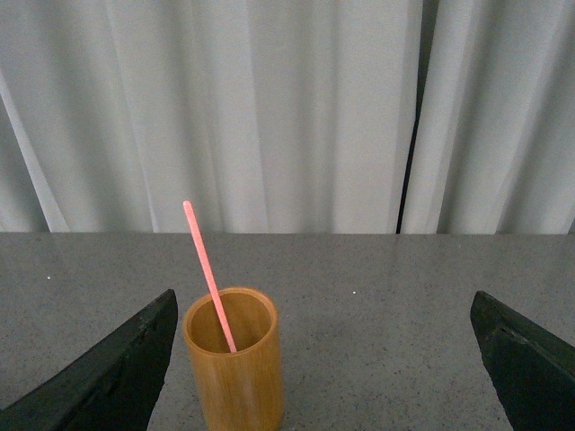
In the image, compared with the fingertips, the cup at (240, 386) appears lower.
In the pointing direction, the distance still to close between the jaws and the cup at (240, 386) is 9.6 cm.
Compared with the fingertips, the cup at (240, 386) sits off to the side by 4.5 cm to the left.
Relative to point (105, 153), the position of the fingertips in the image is lower.
